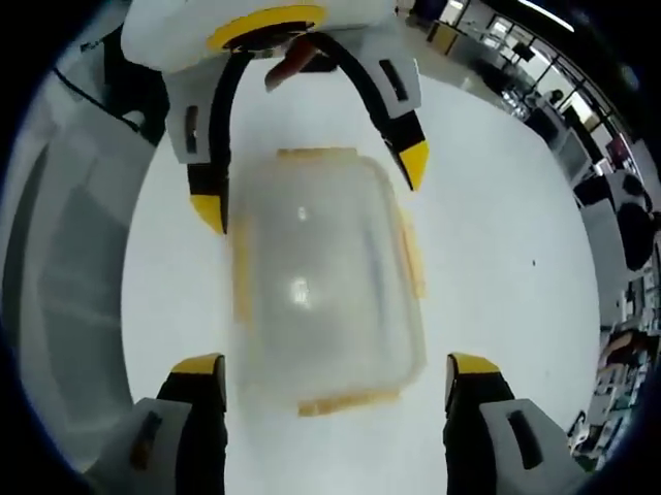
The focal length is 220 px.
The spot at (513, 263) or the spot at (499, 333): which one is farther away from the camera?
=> The spot at (513, 263).
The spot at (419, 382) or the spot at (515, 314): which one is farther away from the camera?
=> The spot at (515, 314).
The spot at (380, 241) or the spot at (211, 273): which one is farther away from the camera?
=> The spot at (380, 241).
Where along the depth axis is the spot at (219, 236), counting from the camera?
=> 0.195m.
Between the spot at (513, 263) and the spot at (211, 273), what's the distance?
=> 0.389m.
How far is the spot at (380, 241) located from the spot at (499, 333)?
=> 0.202m.
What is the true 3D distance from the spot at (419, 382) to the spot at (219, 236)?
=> 0.247m.
